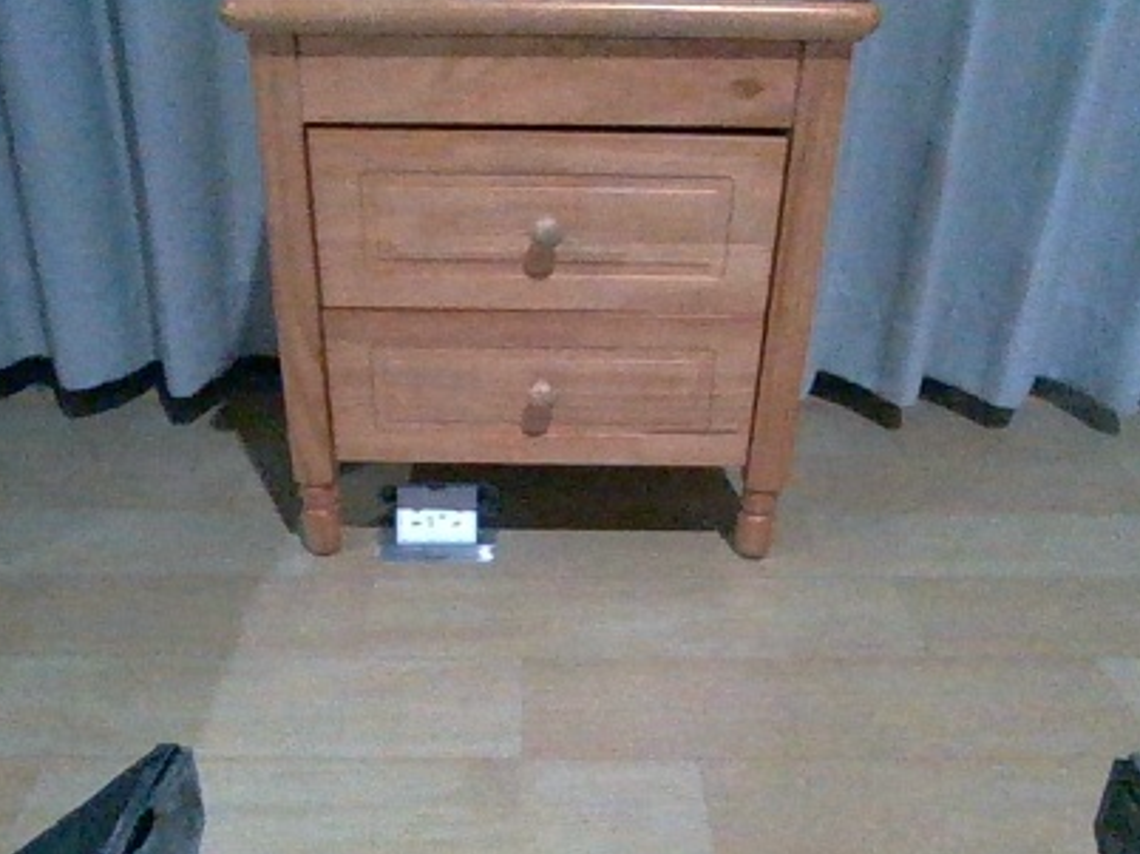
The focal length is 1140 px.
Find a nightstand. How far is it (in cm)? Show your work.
Location: (554, 174)
Endpoints: (274, 253), (822, 257)
Span in the image = √((822 - 274)² + (257 - 253)²) = 548 px
Real span ≈ 43.9 cm
Depth = focal length · real span / span in the image = 1140 · 43.9 / 548 = 91.3 cm
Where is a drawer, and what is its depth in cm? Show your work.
Location: (435, 217)
Endpoints: (317, 216), (776, 225)
Span in the image = √((776 - 317)² + (225 - 216)²) = 459 px
Real span ≈ 36.6 cm
Depth = focal length · real span / span in the image = 1140 · 36.6 / 459 = 90.9 cm
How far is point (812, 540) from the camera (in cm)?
116.5
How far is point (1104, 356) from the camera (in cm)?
130.0
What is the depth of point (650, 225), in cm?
90.5
